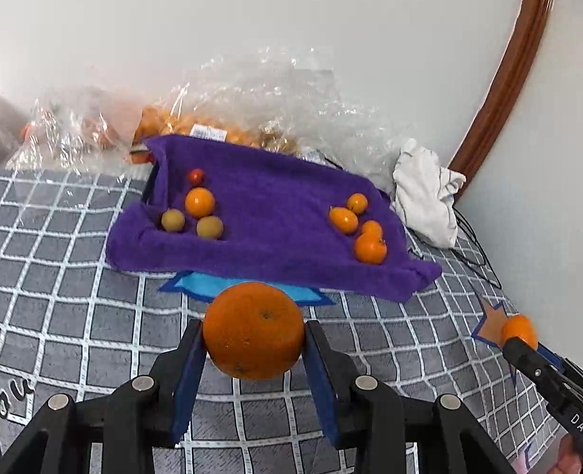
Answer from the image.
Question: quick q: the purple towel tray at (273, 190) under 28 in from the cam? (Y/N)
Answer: Y.

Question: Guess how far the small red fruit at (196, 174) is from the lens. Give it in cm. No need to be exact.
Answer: 34 cm.

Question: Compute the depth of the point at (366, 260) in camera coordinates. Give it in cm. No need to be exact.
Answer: 35 cm.

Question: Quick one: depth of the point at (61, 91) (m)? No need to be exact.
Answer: 0.29 m.

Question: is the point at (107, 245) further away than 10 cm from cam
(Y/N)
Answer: Y.

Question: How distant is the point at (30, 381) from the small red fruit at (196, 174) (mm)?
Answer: 293 mm.

